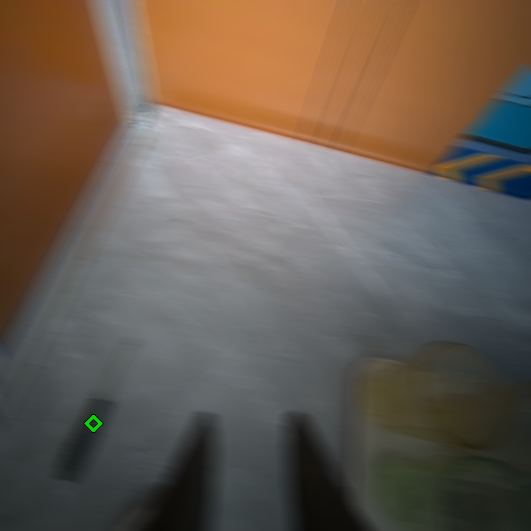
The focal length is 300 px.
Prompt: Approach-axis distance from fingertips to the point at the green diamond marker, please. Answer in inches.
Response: 6.3 inches.

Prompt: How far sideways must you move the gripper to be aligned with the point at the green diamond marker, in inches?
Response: 6.8 inches left.

